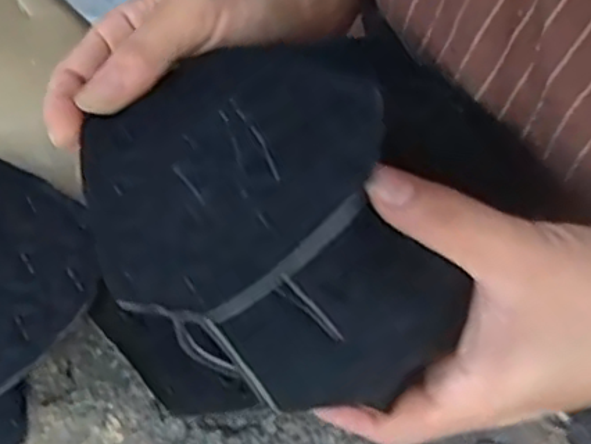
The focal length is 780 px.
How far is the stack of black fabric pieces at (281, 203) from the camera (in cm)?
24.7
